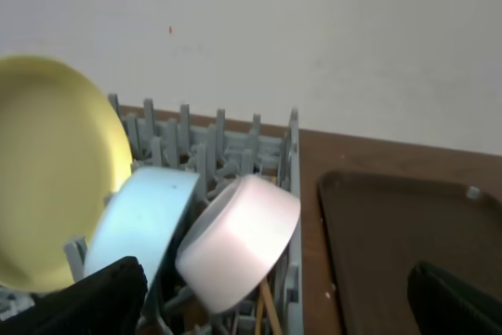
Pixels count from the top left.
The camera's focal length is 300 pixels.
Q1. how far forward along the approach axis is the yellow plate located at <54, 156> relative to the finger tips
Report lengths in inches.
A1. 6.5 in.

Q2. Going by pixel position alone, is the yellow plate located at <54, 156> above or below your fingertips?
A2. Above.

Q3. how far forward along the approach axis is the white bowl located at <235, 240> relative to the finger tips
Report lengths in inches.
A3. 3.7 in.

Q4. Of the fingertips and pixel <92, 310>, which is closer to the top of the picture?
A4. The fingertips.

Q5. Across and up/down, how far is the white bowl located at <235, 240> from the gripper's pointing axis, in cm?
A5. Left 2.7 cm, down 6.4 cm.

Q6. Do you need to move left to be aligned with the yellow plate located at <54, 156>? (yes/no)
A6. Yes.

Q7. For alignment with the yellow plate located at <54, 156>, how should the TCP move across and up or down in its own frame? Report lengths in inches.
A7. Left 7.5 in, down 1.3 in.

